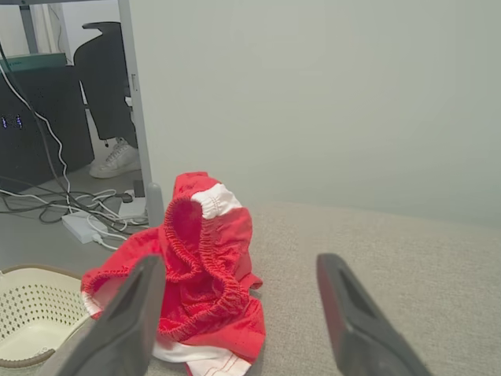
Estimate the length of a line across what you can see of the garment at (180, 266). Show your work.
Physical size ≈ 13.6 cm
Endpoints: (135, 235), (263, 324)
Apparent size = √((263 - 135)² + (324 - 235)²) = 156 px
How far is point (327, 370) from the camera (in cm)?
28.5
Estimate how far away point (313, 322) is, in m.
0.330
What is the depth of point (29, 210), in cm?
149.5
